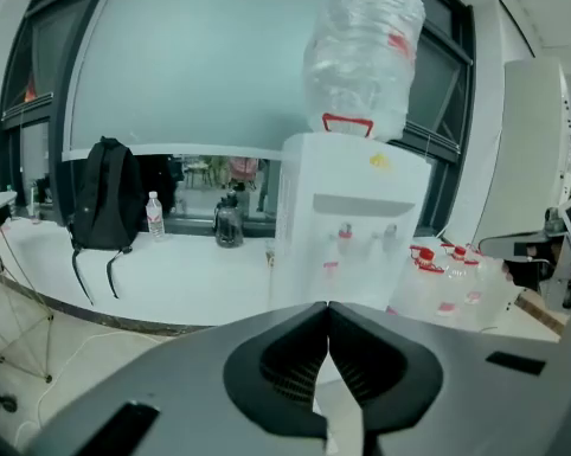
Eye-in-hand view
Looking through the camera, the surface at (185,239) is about 0.84 m away.
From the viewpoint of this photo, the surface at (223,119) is 0.76 m away.
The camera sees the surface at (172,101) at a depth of 0.69 m.
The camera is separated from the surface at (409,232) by 0.36 m.
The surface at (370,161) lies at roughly 0.27 m from the camera.
